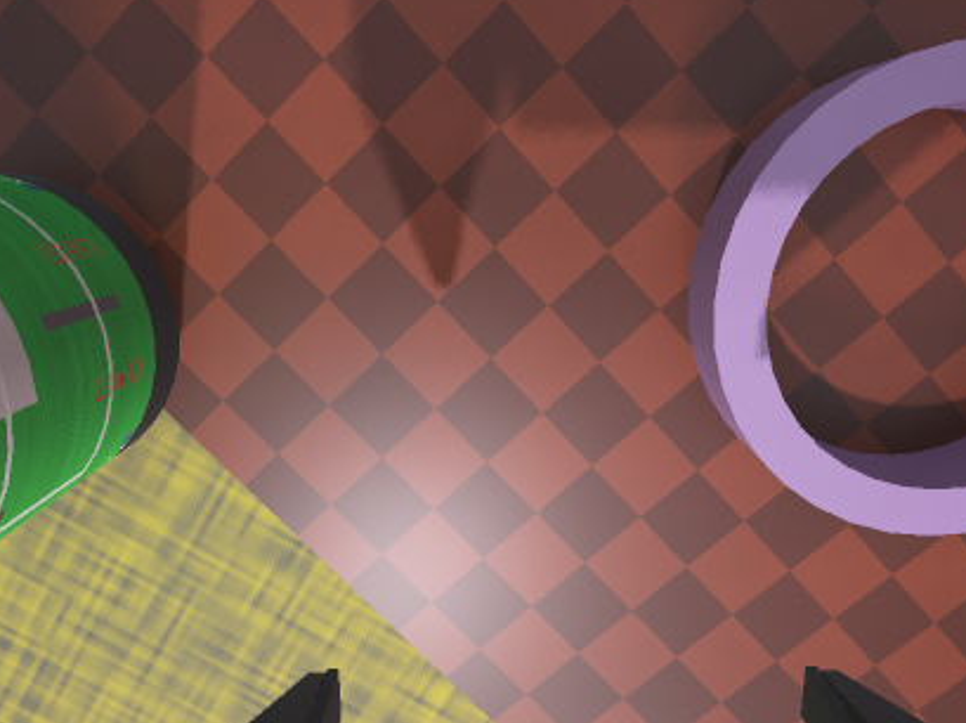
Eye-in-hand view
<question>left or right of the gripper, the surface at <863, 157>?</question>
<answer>right</answer>
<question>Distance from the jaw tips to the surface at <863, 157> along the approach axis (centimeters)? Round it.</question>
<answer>9</answer>
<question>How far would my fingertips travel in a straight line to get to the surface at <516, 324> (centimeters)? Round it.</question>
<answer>10</answer>
